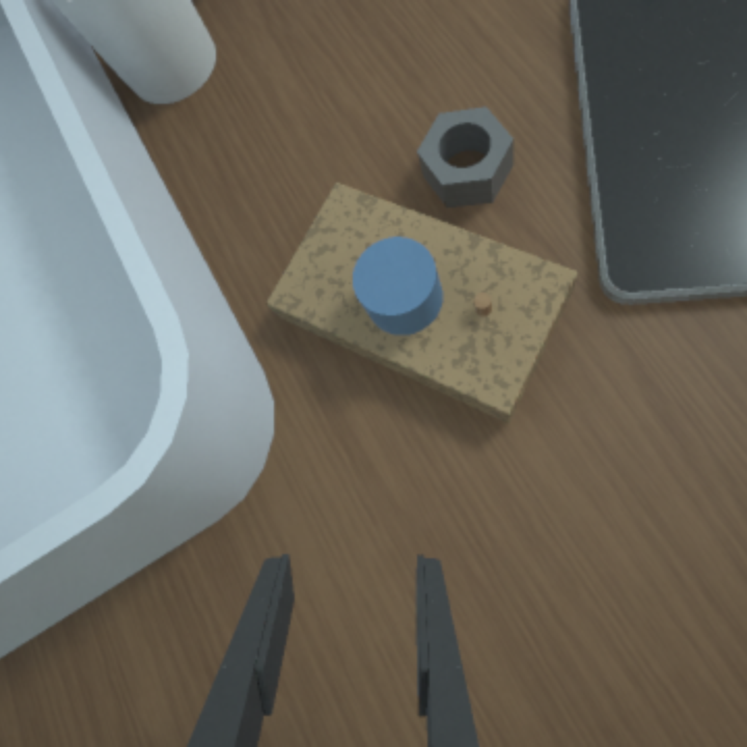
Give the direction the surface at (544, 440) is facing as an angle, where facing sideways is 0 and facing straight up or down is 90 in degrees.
90
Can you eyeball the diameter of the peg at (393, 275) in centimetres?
2.8
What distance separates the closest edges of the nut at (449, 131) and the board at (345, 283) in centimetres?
1.3
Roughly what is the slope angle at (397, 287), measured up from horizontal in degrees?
0
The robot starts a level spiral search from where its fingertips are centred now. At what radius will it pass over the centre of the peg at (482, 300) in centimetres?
9.0
